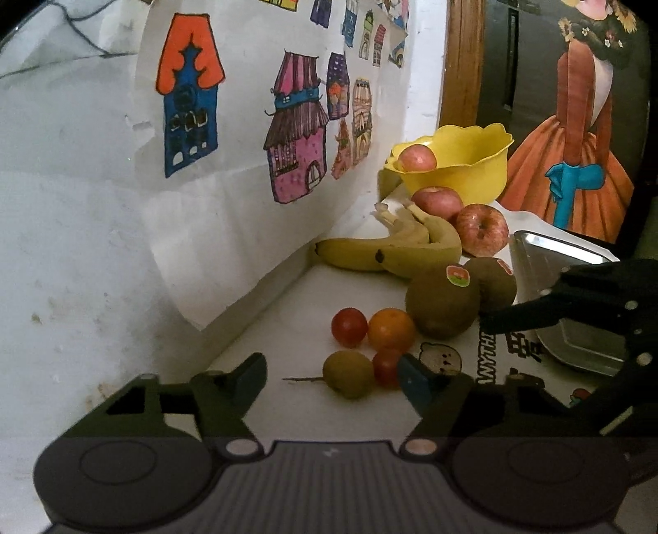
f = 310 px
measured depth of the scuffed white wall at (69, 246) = 80 mm
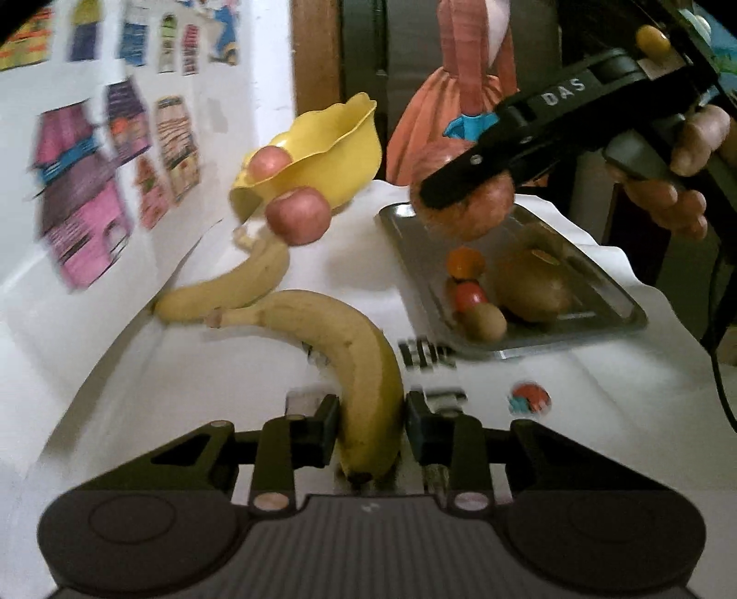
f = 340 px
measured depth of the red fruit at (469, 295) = 238 mm
